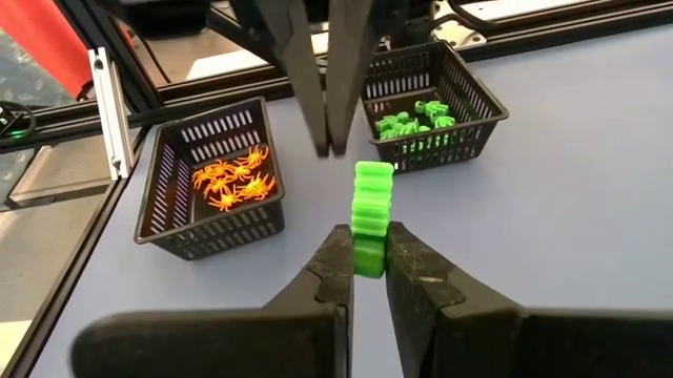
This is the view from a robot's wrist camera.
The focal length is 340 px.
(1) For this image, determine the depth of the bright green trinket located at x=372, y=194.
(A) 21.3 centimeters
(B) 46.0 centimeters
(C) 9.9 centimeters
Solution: C
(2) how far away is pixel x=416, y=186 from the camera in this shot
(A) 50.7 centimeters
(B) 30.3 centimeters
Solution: B
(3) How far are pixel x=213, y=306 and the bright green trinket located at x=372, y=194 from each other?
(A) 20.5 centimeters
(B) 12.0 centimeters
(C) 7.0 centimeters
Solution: A
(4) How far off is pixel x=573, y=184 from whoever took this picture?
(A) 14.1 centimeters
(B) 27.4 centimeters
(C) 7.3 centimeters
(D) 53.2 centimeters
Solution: B
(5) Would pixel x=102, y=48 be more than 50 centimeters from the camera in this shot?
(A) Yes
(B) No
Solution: B
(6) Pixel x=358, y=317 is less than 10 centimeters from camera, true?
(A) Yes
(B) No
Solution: B
